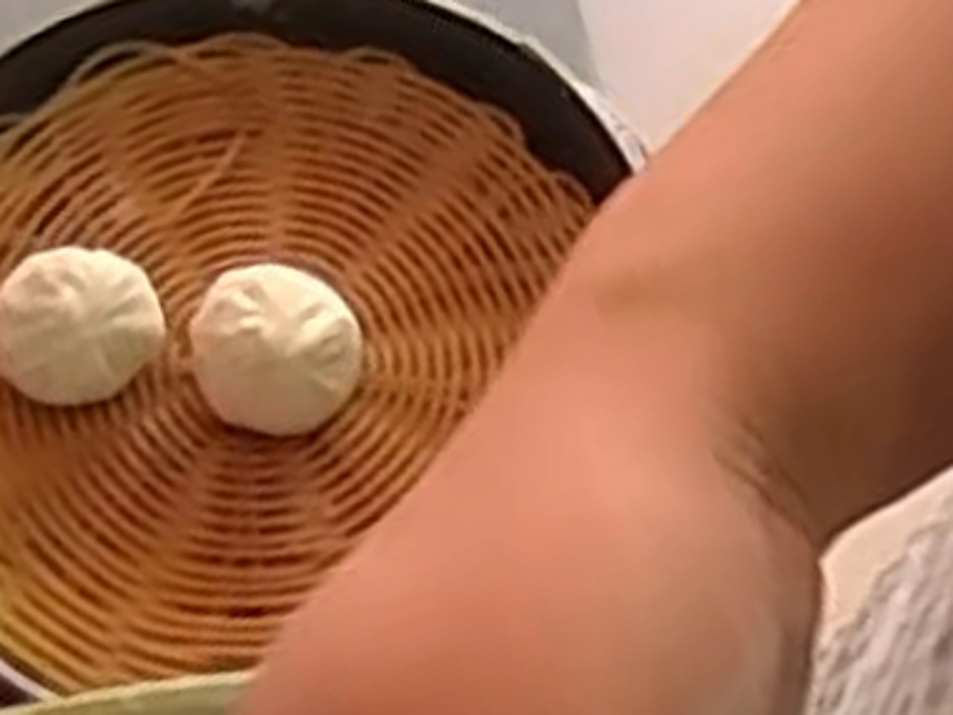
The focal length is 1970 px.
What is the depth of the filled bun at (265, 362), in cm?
44.0
